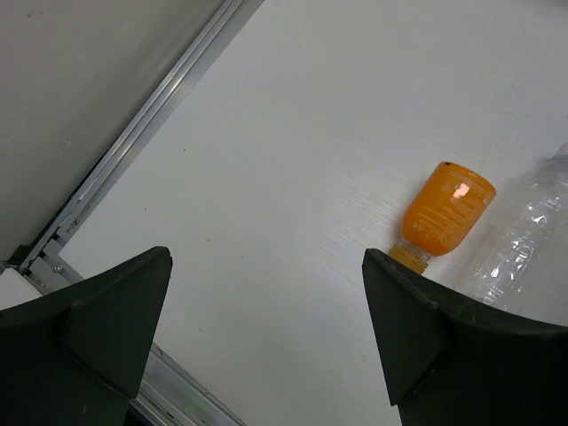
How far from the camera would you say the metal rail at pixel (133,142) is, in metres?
Its depth is about 0.494 m.
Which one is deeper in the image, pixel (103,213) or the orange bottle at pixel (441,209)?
Pixel (103,213), it's more distant.
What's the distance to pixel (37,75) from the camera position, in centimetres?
Approximately 39.7 cm.
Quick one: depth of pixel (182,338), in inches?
Roughly 16.0 in.
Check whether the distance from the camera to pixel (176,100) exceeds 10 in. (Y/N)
Y.
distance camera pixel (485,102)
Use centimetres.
Maybe 42.0 cm.
